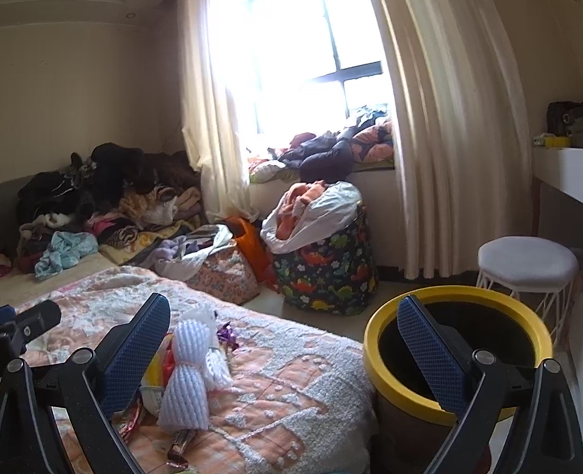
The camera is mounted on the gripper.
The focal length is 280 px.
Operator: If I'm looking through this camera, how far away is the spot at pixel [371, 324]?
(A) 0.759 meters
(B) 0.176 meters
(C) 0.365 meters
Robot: (C) 0.365 meters
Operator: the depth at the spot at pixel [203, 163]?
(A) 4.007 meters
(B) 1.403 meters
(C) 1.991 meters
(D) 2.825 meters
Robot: (C) 1.991 meters
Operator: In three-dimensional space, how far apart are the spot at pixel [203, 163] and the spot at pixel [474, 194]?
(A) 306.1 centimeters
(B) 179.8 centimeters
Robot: (B) 179.8 centimeters
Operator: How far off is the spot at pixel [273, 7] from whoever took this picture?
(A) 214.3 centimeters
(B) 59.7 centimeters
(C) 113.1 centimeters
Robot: (A) 214.3 centimeters
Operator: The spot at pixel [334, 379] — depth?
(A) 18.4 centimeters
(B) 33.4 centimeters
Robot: (B) 33.4 centimeters
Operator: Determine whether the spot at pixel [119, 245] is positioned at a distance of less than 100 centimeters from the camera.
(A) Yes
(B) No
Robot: (B) No
